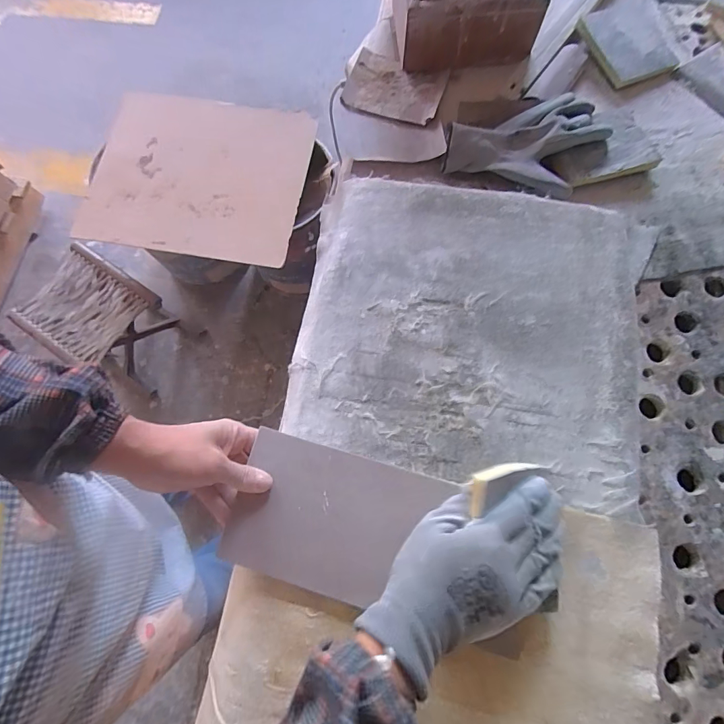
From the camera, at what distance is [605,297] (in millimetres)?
433

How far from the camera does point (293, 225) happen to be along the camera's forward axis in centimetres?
98.9

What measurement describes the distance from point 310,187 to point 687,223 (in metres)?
0.844

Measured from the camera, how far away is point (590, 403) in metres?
0.408

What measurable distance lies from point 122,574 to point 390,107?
676 mm

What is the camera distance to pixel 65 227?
5.379 ft

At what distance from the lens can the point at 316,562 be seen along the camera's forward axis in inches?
14.70

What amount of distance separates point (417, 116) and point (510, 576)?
22.06 inches

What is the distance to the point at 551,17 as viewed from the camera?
57.4 cm

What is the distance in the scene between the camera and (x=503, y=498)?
1.159 feet

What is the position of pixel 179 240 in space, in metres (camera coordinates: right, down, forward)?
(-0.451, -0.300, 0.977)

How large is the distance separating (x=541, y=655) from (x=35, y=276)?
1.945 m

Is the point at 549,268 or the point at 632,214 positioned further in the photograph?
the point at 632,214

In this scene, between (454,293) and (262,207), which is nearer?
(454,293)

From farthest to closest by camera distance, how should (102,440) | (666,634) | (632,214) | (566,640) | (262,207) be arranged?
(262,207)
(632,214)
(666,634)
(566,640)
(102,440)

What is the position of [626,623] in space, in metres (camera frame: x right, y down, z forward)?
(0.228, 0.225, 0.365)

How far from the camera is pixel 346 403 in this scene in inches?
16.44

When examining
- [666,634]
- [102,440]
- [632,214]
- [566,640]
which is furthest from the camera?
[632,214]

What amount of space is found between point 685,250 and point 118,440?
0.635m

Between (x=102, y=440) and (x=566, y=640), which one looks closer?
(x=102, y=440)

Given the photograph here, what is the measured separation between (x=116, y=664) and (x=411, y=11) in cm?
85.0

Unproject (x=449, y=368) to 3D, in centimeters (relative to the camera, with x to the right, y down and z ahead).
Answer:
(9.0, 0.6, 42.0)

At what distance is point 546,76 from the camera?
0.542 m
